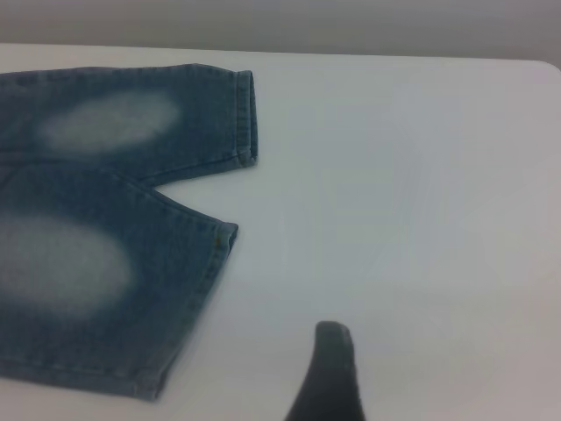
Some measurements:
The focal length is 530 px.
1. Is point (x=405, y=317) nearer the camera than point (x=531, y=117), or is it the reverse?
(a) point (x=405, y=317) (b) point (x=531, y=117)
(a) point (x=405, y=317)
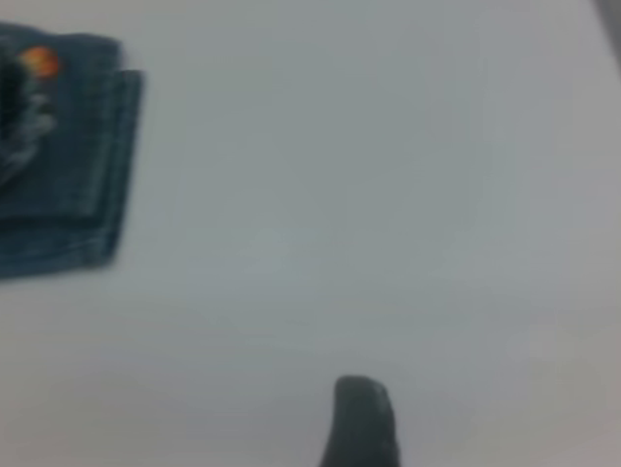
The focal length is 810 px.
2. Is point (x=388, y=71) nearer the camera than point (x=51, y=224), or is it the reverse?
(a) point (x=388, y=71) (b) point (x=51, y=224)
(b) point (x=51, y=224)
